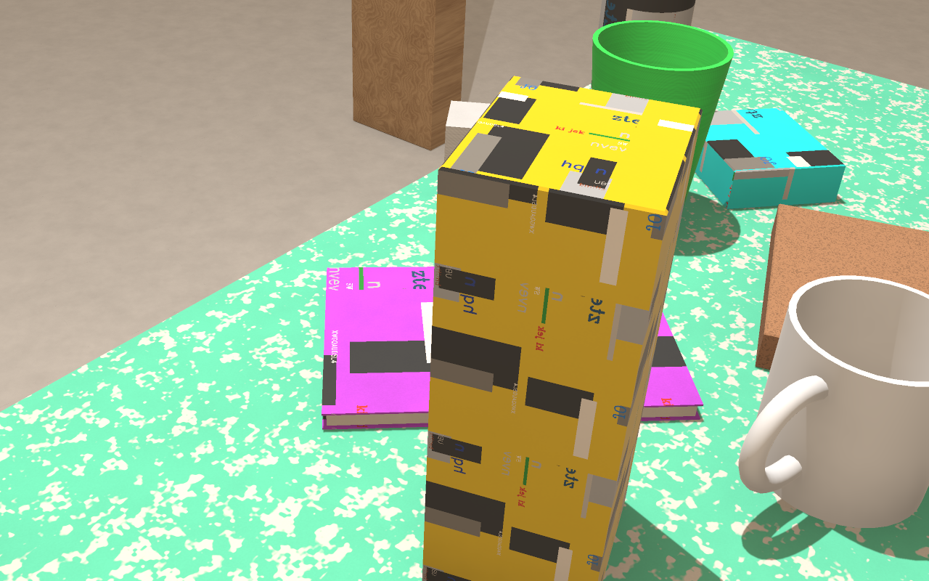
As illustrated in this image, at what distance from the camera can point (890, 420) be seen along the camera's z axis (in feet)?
1.244

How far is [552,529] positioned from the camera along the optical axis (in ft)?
1.099

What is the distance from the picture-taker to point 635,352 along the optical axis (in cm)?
28.6

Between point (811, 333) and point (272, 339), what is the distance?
0.257 m

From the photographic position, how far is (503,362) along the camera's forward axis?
30.3 centimetres

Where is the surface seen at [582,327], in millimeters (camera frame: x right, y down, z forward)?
(34, 11, 287)

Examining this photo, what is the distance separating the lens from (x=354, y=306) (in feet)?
1.669

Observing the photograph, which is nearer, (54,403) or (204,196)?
(54,403)

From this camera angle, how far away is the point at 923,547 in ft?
1.328

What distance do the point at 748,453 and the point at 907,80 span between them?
3.248m

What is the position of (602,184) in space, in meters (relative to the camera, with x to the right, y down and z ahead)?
(0.038, -0.029, 0.271)

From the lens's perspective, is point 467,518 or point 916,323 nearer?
point 467,518

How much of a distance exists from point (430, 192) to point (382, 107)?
210.5 cm

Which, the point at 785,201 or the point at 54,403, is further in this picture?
the point at 785,201

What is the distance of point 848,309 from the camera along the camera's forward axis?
43.8cm

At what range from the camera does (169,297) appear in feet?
6.678

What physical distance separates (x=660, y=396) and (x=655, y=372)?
1.8cm

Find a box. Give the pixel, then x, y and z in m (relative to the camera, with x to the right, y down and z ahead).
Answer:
[546, 325], at (0.024, 0.010, 0.291)
